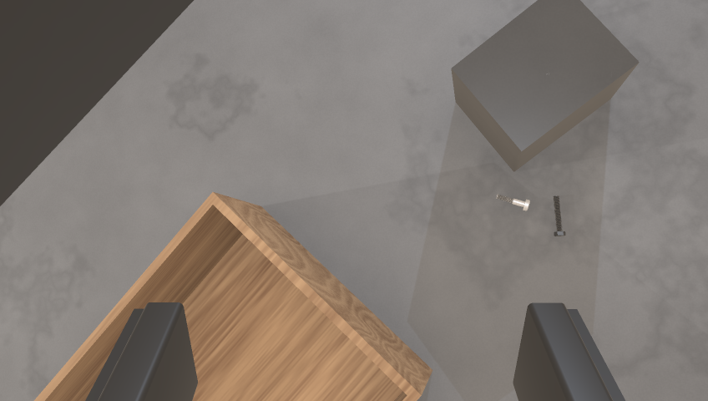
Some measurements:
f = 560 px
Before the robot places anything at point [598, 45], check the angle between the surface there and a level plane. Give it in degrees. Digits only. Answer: 0
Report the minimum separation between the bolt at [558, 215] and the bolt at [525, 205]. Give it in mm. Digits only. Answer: 11
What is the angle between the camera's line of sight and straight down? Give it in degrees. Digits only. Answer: 14
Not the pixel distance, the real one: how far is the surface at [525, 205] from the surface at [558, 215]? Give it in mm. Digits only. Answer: 16
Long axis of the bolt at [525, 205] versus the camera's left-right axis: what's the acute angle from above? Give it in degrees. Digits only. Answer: 19
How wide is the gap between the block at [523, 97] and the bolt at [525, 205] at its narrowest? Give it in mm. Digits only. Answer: 13
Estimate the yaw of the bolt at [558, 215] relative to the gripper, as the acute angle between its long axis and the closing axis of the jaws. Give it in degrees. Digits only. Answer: 87
